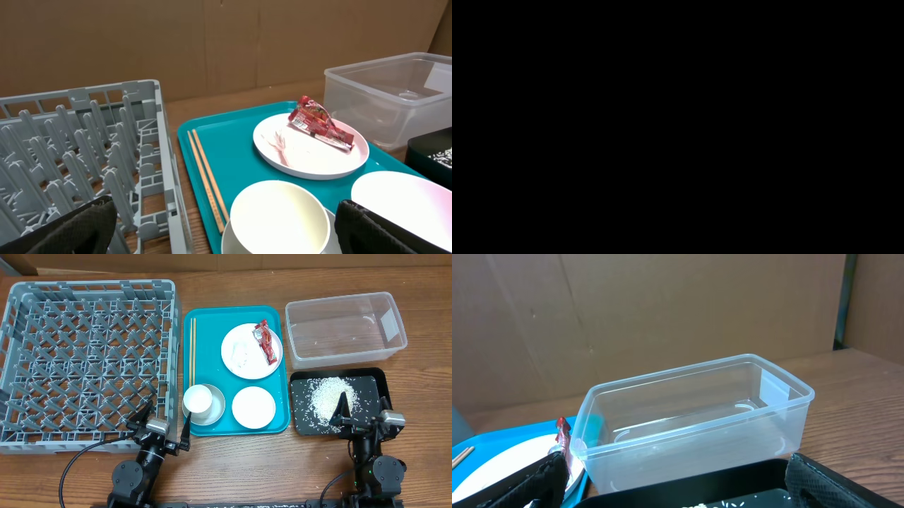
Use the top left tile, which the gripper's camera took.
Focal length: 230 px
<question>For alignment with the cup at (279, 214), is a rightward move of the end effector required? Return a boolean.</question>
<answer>true</answer>
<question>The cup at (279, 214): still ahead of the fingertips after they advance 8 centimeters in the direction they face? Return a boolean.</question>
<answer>false</answer>
